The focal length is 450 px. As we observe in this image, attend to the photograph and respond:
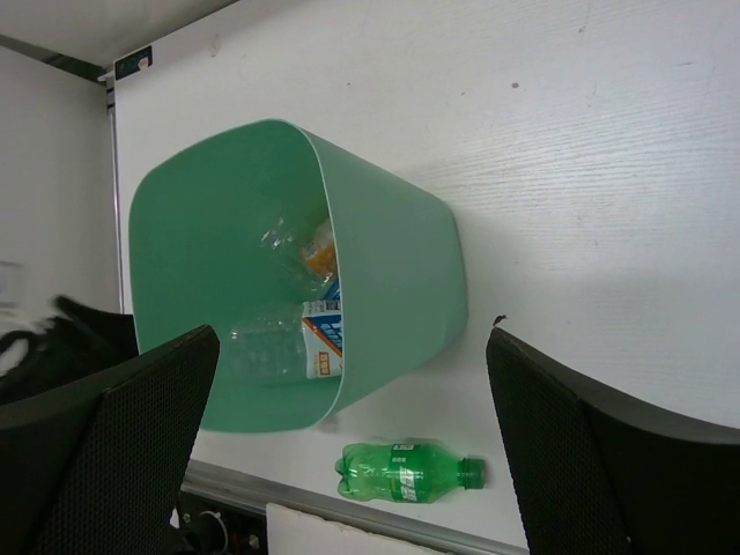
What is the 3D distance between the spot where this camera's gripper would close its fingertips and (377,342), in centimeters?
14.6

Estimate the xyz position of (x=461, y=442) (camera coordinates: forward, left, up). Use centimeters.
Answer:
(49.9, -10.1, -17.4)

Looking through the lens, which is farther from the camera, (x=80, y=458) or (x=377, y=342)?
(x=377, y=342)

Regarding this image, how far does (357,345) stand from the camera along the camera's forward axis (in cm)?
27.0

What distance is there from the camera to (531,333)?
45.7 cm

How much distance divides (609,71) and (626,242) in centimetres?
15.9

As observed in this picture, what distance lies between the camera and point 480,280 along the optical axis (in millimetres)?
482

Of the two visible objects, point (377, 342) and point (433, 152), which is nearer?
point (377, 342)

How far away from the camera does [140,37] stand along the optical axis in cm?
75.1

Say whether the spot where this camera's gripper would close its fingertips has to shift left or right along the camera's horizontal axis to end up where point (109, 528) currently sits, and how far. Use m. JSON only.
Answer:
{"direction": "left", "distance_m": 0.046}

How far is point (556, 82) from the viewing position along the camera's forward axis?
43.8 cm

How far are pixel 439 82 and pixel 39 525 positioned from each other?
1.701 ft

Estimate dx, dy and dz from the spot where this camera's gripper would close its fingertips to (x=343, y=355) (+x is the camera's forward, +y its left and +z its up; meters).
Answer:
(0.109, 0.009, -0.024)

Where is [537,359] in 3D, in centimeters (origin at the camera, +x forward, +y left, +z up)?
(11.5, -4.2, -1.9)

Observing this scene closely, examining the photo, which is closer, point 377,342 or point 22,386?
point 377,342

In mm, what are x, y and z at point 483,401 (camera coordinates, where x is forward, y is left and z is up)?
(484, -122, -126)

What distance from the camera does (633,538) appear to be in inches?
2.78

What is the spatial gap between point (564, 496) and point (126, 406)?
0.303ft

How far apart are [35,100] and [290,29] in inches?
19.83

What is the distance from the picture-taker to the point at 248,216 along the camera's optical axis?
435 mm

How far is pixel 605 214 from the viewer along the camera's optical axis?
420 millimetres

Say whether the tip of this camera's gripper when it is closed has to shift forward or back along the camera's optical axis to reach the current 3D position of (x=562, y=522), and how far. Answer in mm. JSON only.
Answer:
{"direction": "back", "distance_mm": 58}

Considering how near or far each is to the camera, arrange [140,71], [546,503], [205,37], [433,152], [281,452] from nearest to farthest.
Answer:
[546,503]
[433,152]
[281,452]
[205,37]
[140,71]

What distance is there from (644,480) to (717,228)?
1.340 feet

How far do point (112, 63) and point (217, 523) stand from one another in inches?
32.09

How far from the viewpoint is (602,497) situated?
2.99 inches

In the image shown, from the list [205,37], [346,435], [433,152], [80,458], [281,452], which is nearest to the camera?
[80,458]
